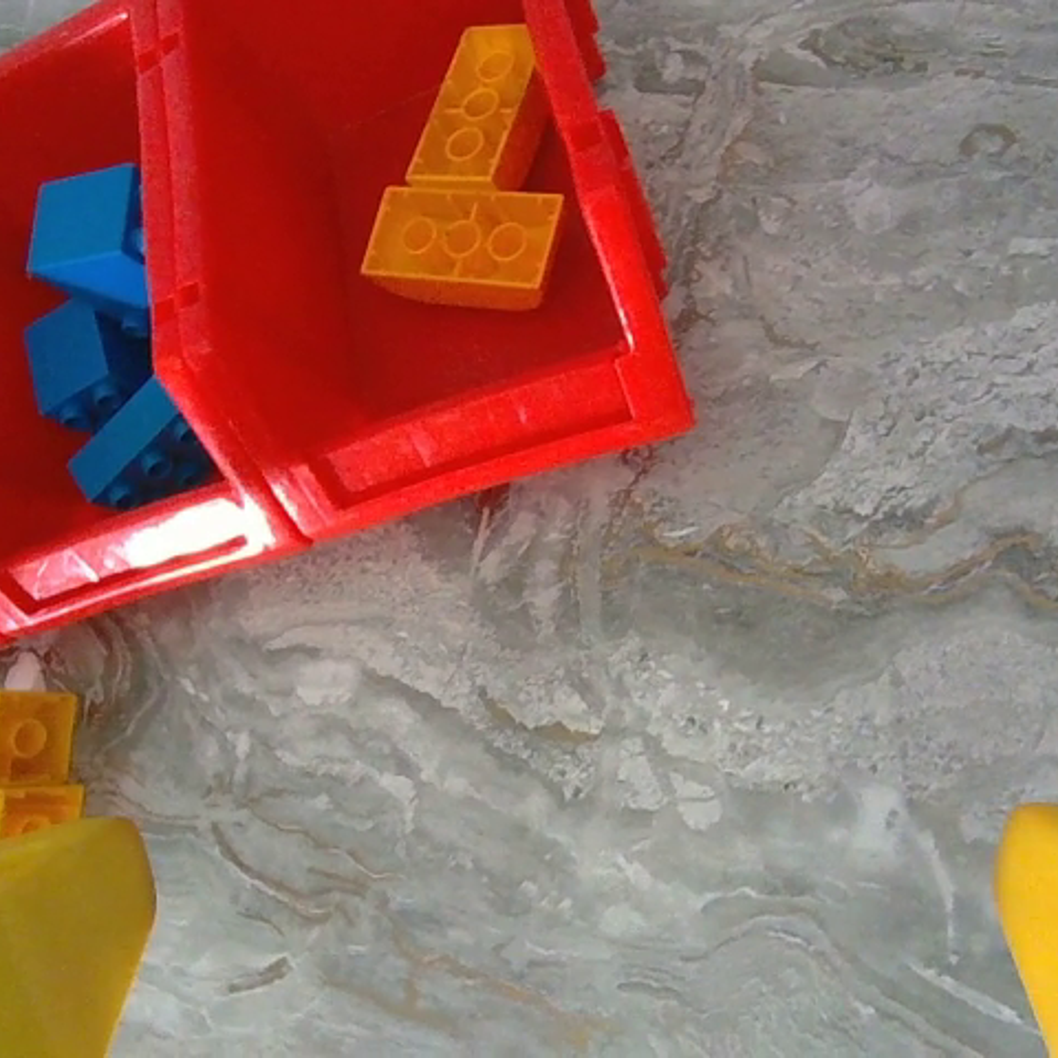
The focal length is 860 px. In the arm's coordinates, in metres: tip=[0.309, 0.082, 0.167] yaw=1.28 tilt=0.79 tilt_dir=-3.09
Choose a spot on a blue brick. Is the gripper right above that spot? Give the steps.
Blue brick: at (89, 364)
Where the gripper would land: (757, 809)
Gap right in the picture: about -0.212 m
Gap up in the picture: about 0.151 m
Picture right, in the arm's axes = (cos(yaw), sin(yaw)) = (cos(1.28), sin(1.28)) = (0.287, 0.958)
Picture up, in the arm's axes = (-sin(yaw), cos(yaw)) = (-0.958, 0.287)
Move = gap right * picture right + gap up * picture up = -0.212 * (0.287, 0.958) + 0.151 * (-0.958, 0.287) = (-0.206, -0.160) m
Target = tip + move = (0.309, 0.082) + (-0.206, -0.160) = (0.103, -0.078) m
Length of the move = sqrt((-0.206)^2 + (-0.160)^2) = 0.261 m
Lined up (within 0.02 m)? 0.261 >= 0.02, so no
